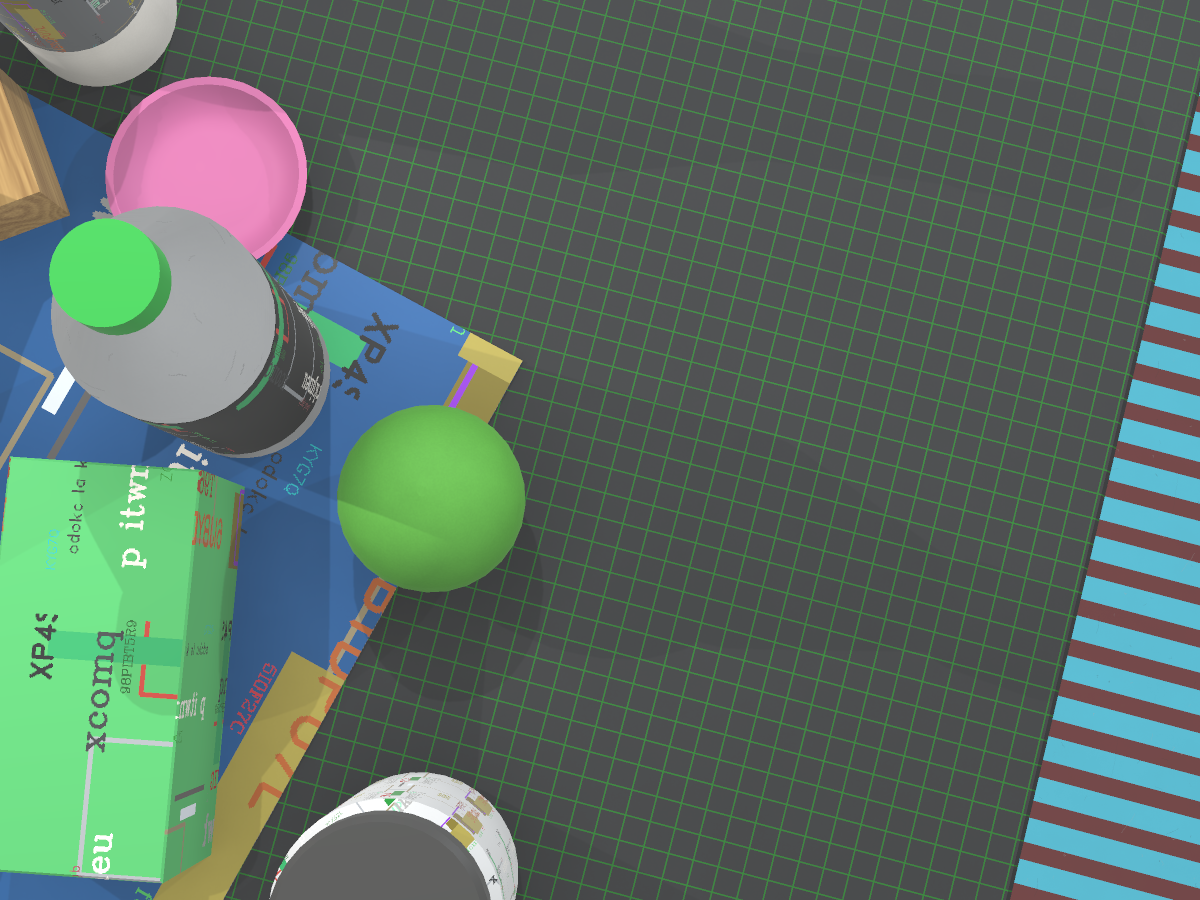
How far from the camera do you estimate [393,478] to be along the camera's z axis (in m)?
0.58

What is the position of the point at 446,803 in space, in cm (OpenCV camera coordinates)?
(-5.0, 11.5, 55.6)

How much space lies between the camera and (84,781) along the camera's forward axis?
0.56 m

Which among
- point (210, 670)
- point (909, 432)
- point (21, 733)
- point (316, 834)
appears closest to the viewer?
point (316, 834)

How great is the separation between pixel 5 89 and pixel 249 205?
0.315 feet

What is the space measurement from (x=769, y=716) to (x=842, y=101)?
0.24 meters

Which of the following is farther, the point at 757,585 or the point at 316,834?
the point at 757,585

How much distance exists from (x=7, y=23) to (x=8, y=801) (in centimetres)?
26.9

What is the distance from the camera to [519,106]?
2.167 feet

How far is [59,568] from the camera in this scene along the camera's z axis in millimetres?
569

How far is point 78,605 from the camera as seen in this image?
568 mm

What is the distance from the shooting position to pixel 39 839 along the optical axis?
0.56 meters

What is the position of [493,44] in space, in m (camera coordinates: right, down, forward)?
(-0.041, -0.157, 0.663)

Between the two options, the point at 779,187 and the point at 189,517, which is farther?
the point at 779,187

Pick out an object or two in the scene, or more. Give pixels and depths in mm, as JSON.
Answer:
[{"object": "bowl", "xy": [211, 159], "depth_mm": 653}, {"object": "ball", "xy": [431, 498], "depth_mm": 577}]

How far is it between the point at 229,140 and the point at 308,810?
0.25 m

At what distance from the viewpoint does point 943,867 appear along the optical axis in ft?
2.07

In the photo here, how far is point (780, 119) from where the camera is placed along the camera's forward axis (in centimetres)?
66.0
